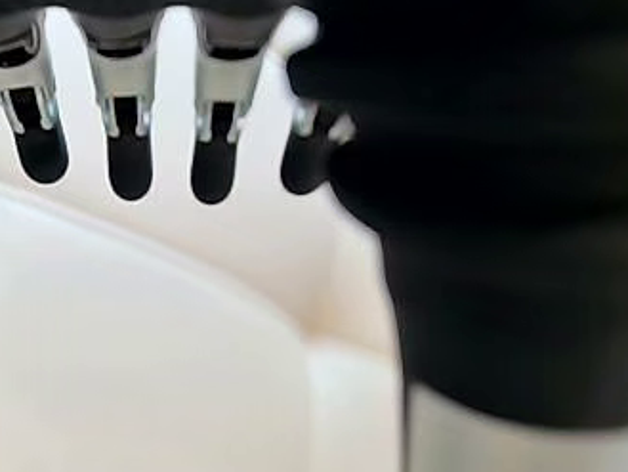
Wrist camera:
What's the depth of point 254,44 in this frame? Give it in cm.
Approx. 12.1 cm
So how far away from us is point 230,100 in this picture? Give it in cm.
Approx. 14.7 cm
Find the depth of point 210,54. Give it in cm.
Approx. 13.2 cm
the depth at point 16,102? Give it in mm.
Approx. 139 mm
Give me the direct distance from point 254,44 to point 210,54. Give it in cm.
Approx. 1.5 cm
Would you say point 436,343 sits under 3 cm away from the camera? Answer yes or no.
No
